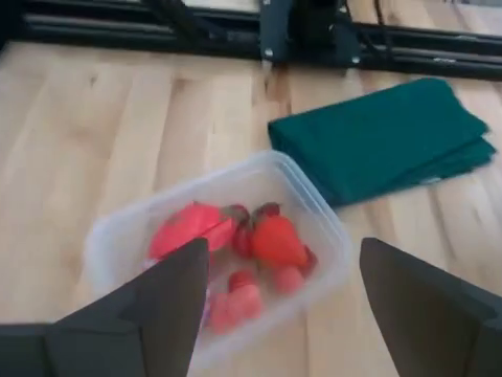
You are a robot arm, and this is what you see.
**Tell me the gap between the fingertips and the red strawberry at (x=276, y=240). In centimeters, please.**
Measured at the fingertips, my distance to the red strawberry at (x=276, y=240) is 15.1 centimeters.

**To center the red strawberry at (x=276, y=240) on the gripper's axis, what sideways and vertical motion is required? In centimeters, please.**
To line the gripper up with the red strawberry at (x=276, y=240) in its own frame, it should move 0.4 centimeters to the right and 7.0 centimeters down.

